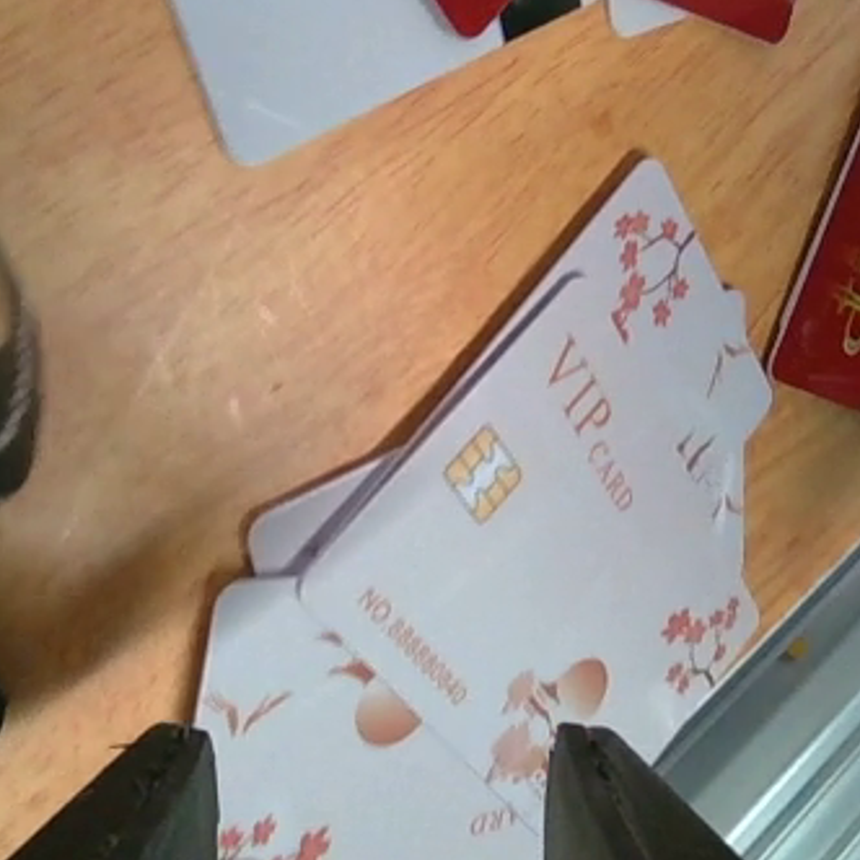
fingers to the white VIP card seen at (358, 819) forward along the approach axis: 2.7cm
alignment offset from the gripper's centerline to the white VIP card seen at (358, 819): left by 0.3cm; down by 3.5cm
